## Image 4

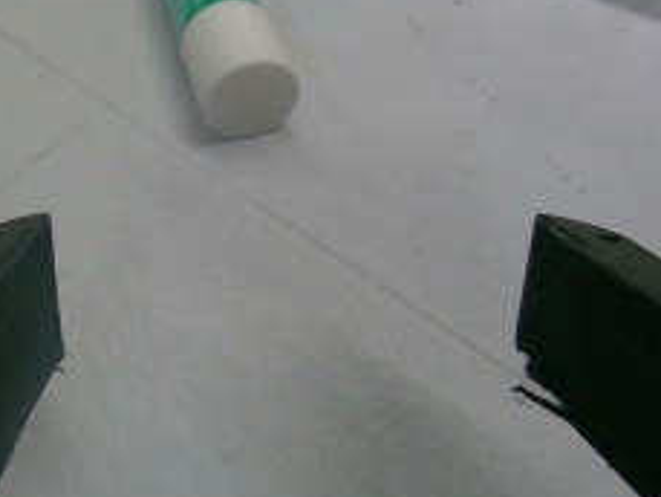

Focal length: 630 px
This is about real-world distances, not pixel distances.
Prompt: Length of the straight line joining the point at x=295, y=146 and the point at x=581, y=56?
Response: The distance of the point at x=295, y=146 from the point at x=581, y=56 is about 9.5 centimetres.

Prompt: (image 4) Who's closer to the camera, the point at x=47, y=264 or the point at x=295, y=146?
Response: Between the point at x=47, y=264 and the point at x=295, y=146, the one closer to the camera is the point at x=47, y=264.

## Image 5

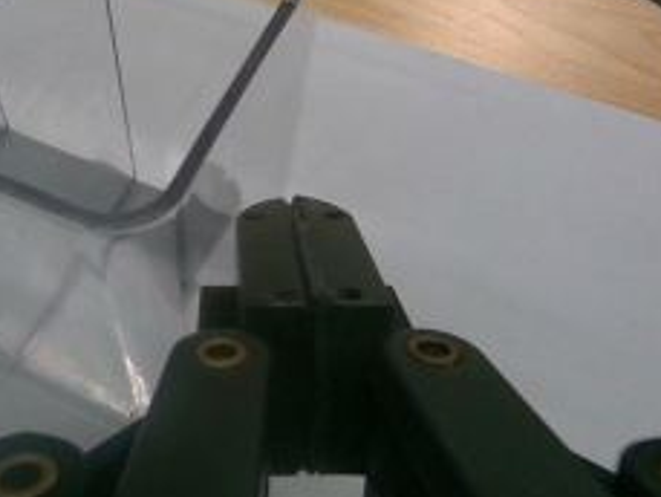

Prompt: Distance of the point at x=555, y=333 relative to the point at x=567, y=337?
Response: Going straight from the point at x=567, y=337 to the point at x=555, y=333 covers 0.3 centimetres.

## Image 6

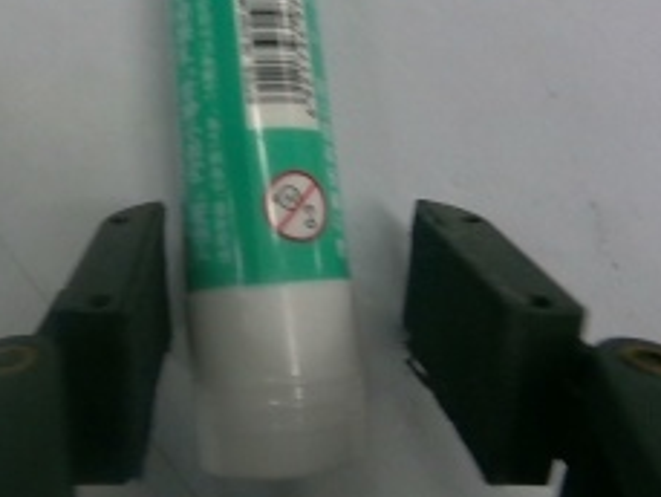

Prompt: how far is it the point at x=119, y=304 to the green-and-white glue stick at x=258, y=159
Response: The real-world distance between the point at x=119, y=304 and the green-and-white glue stick at x=258, y=159 is approximately 3.1 centimetres.

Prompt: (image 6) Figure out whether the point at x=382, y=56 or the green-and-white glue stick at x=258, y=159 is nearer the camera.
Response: Of the green-and-white glue stick at x=258, y=159 and the point at x=382, y=56, the lower depth value goes to the green-and-white glue stick at x=258, y=159.

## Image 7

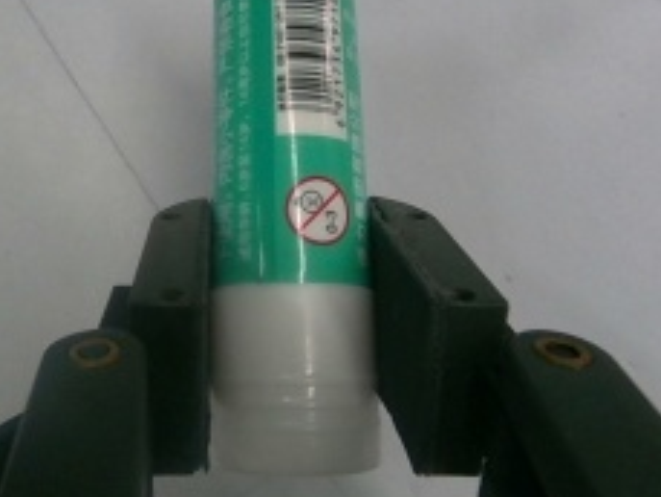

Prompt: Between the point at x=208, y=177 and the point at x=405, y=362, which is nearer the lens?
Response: From the camera's viewpoint, the closer of the point at x=405, y=362 and the point at x=208, y=177 is the point at x=405, y=362.

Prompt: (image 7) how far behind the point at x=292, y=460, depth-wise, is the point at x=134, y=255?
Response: The camera's distance to the point at x=134, y=255 is greater than its distance to the point at x=292, y=460 by 7.3 centimetres.

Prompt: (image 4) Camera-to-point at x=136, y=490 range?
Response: Measured from the camera, the point at x=136, y=490 is 11.8 centimetres away.

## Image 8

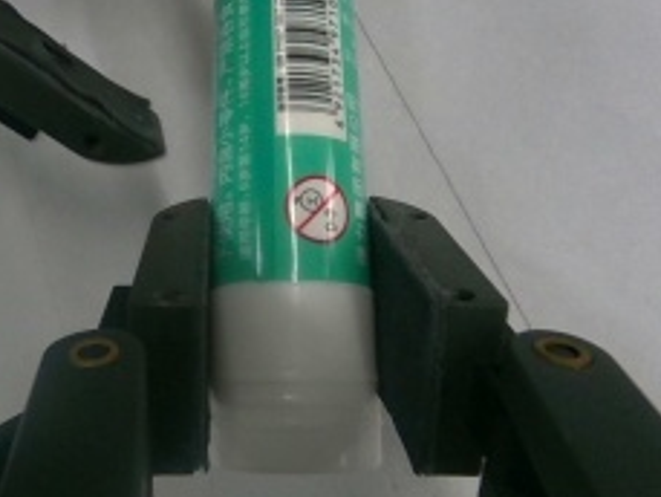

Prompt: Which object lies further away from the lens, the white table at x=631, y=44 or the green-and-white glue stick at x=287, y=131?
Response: Between the white table at x=631, y=44 and the green-and-white glue stick at x=287, y=131, the one lying at greater depth is the white table.

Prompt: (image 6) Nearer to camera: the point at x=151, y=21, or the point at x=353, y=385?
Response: Of the two, the point at x=151, y=21 and the point at x=353, y=385, the one nearest the camera is the point at x=353, y=385.

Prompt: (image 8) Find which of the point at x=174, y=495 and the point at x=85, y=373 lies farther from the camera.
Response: Of the point at x=174, y=495 and the point at x=85, y=373, the one sitting further away is the point at x=174, y=495.

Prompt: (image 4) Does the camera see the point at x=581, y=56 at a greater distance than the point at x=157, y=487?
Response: yep

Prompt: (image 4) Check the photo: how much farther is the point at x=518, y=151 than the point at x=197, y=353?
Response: Measured from the camera, the point at x=518, y=151 sits behind the point at x=197, y=353 by 4.2 centimetres.

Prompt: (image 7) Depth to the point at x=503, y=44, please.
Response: Seen from the camera, the point at x=503, y=44 lies at a depth of 17.3 centimetres.

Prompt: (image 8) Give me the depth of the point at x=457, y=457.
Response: The point at x=457, y=457 has a depth from the camera of 7.7 centimetres.

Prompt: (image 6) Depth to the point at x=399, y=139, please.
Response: The range from the camera to the point at x=399, y=139 is 11.7 centimetres.

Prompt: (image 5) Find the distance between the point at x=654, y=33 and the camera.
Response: The camera's distance to the point at x=654, y=33 comes out to 26.2 centimetres.

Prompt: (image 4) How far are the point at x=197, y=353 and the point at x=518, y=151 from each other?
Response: The estimated distance from the point at x=518, y=151 to the point at x=197, y=353 is 10.1 centimetres.

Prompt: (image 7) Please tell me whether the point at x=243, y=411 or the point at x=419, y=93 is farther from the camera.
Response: Of the pair the point at x=243, y=411 and the point at x=419, y=93, the one farther out is the point at x=419, y=93.

